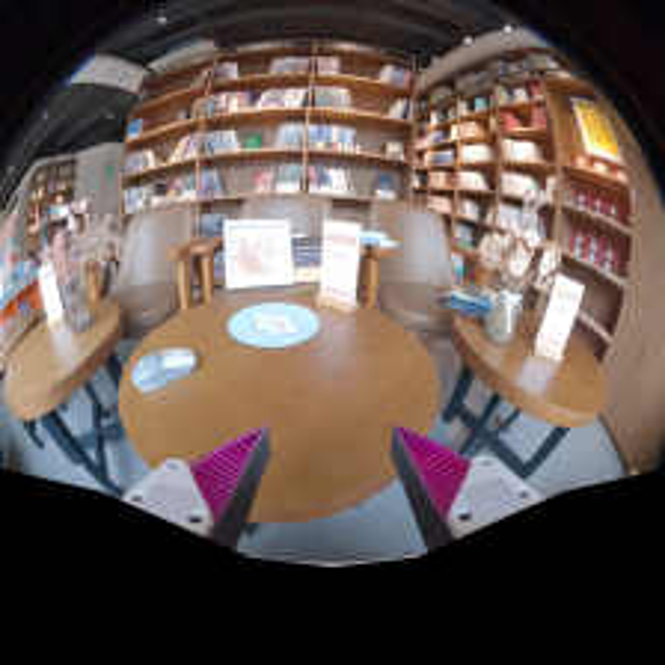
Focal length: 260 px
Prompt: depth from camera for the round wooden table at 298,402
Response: 36.5 centimetres

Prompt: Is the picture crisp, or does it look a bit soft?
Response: A bit soft and low-resolution.

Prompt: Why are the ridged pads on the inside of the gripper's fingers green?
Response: They aren't green; the ridged pads are magenta.

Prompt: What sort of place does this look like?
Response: It looks like a bookshop or library reading area, with tall shelves full of books.

